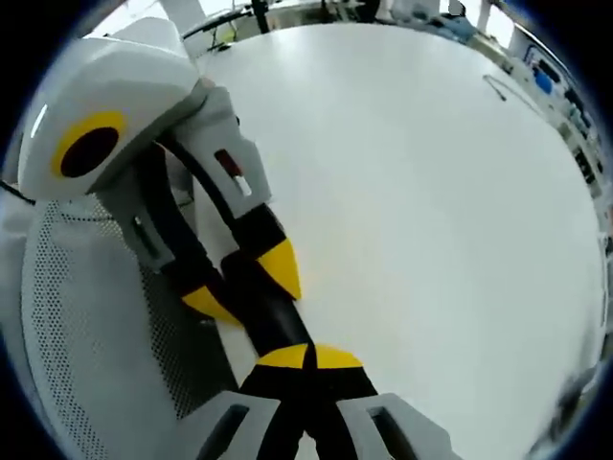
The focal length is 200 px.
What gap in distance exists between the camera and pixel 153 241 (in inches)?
3.21

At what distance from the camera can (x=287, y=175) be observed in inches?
6.54

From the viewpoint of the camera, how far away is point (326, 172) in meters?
0.163

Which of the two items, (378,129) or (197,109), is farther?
(378,129)

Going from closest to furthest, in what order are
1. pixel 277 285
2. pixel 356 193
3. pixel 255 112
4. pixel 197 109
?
pixel 197 109 < pixel 277 285 < pixel 356 193 < pixel 255 112

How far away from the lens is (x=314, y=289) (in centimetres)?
14.0

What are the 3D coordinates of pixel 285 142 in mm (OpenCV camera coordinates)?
(-21, -100, 177)

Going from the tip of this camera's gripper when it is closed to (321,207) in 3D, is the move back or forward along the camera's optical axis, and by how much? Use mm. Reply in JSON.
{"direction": "forward", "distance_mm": 28}

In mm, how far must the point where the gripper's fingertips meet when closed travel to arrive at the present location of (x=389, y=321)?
47

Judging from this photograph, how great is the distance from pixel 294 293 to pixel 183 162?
0.096m

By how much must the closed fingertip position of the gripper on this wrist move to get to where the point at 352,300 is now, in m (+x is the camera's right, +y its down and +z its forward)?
(0.020, -0.017, 0.008)

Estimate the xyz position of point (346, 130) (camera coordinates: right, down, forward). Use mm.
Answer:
(38, -113, 174)

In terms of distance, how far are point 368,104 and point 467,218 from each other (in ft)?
0.532

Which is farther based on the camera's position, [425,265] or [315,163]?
[315,163]

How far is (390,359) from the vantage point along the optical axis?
0.121 meters

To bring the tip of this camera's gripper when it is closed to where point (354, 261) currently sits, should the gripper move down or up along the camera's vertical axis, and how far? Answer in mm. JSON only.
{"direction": "up", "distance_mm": 44}

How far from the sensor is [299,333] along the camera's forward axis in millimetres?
116

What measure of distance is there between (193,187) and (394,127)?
0.699ft

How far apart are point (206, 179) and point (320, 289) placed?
0.332ft

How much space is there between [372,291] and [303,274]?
0.166ft

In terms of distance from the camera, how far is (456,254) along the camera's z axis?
133mm

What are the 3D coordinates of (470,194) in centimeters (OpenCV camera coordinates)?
(15.7, -5.0, 14.4)

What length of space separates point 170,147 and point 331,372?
4.75 inches

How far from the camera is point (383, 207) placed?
150 millimetres

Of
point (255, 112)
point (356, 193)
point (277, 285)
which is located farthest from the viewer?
point (255, 112)

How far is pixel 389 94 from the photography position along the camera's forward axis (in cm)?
18.7

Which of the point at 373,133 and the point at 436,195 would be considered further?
the point at 373,133
